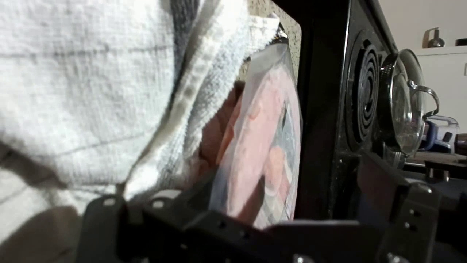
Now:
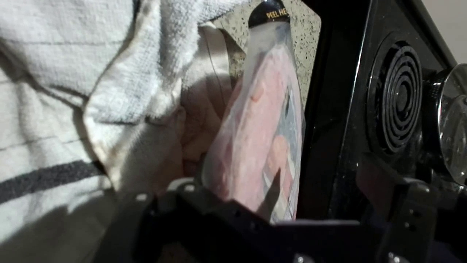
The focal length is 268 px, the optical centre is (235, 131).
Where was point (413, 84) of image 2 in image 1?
[374, 77]
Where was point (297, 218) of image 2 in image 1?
[295, 219]
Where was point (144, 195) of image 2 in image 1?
on the gripper
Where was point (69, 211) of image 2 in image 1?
out of view
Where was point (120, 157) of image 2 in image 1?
hidden
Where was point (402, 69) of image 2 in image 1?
[368, 67]
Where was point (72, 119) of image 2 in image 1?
hidden
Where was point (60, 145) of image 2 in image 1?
hidden
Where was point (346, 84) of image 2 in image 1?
[332, 93]
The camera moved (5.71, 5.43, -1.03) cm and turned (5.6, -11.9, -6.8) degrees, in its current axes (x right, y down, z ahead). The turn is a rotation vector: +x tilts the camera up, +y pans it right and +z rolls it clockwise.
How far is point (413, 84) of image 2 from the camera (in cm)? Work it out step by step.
Match in image 1: (374, 77)
Lens distortion: small
Without the rotation = (374, 77) rotated by (-5.6, 11.9, 6.8) degrees = (457, 120)
Shift in x = 457 - 413 = 44 px
Pixels from centre = 457 - 235 = 222 px
Depth = (focal length × move right - pixels from centre × move ahead) / shift = (268 × 5.71 - 222 × (-1.03)) / 44 = (1530.28 - (-228.66)) / 44 = 1758.94 / 44 = 40.0 cm
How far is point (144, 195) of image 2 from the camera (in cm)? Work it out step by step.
Match in image 1: it moves with the camera, so can't triangulate
Depth ≈ 10.8 cm
